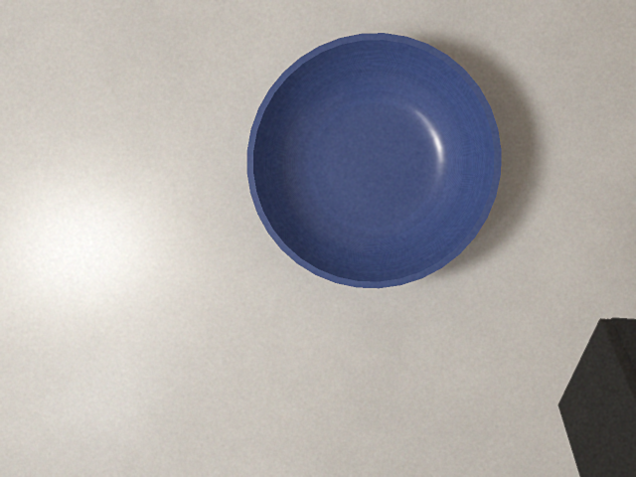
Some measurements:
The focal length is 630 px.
Q: In the approach direction, what's the distance between the fingertips and the bowl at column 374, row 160?
A: 19.7 centimeters
Q: Given the gripper's current pointing direction, how far ahead of the fingertips is point column 490, row 44?
A: 22.8 centimeters
Q: Measure how far point column 385, row 325 is from the gripper's fingertips.
A: 22.3 centimeters
Q: Tell me the along-axis distance from the gripper's tips to point column 435, row 407.
A: 12.8 centimeters
Q: Would you say point column 490, row 44 is left or right of the gripper?
A: right
